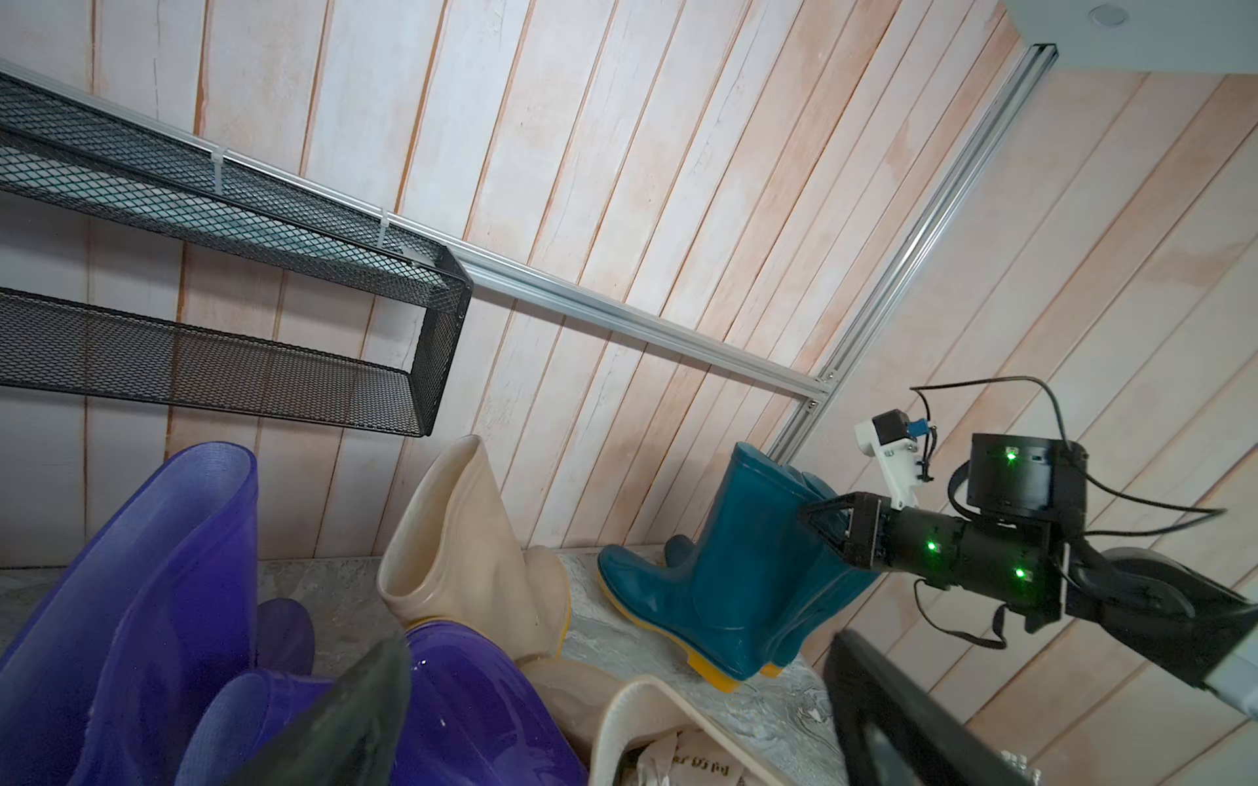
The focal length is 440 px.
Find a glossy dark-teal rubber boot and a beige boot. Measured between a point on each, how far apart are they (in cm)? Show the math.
Glossy dark-teal rubber boot: at (753, 582), depth ≈ 55.5 cm
Beige boot: at (456, 571), depth ≈ 31.1 cm
Offset across the image ≈ 30.3 cm
Depth offset = 55.5 - 31.1 = 24.4 cm
Distance = √(offset across the image² + depth offset²) = √(30.3² + 24.4²) = 38.9 cm
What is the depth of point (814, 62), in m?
0.542
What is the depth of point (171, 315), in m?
0.373
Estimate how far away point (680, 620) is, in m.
0.594
